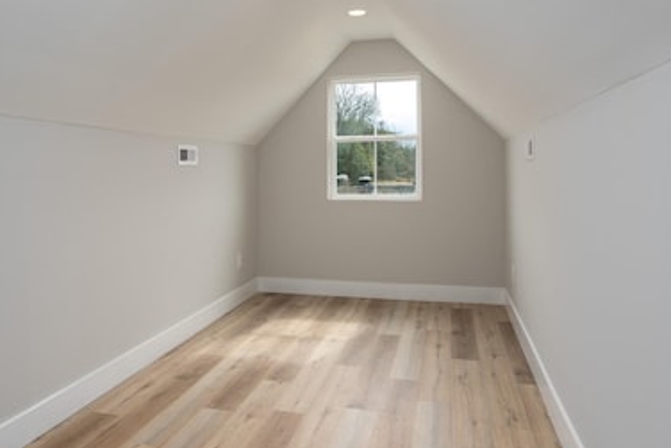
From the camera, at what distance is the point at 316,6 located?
323cm

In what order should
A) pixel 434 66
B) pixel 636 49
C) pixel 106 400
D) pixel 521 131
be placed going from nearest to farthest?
pixel 636 49, pixel 106 400, pixel 521 131, pixel 434 66

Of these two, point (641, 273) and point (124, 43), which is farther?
point (124, 43)

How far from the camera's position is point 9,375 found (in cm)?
222

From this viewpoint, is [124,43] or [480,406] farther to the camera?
[480,406]

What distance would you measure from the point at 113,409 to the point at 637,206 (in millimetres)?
2444

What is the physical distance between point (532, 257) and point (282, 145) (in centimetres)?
260

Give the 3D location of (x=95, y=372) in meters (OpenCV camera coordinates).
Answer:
(-1.24, 0.75, 2.76)

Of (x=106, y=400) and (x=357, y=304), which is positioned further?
(x=357, y=304)

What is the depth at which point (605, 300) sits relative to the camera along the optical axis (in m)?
1.81

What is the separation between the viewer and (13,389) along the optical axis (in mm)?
2241

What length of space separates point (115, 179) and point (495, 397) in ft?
7.61

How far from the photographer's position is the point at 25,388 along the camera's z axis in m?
2.31

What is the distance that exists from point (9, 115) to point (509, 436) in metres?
2.54

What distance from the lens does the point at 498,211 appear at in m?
4.70

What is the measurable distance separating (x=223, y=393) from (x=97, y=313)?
785 millimetres

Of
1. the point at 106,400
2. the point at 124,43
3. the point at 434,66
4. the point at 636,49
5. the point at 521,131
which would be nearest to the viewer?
the point at 636,49

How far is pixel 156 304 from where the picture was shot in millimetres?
3342

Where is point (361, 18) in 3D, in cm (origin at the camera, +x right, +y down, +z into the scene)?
(19, -152, 378)

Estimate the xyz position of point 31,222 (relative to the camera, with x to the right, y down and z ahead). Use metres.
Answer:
(-1.33, -0.01, 2.26)

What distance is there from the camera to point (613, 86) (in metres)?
1.66

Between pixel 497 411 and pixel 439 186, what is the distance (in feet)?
7.90

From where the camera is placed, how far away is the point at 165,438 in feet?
7.88
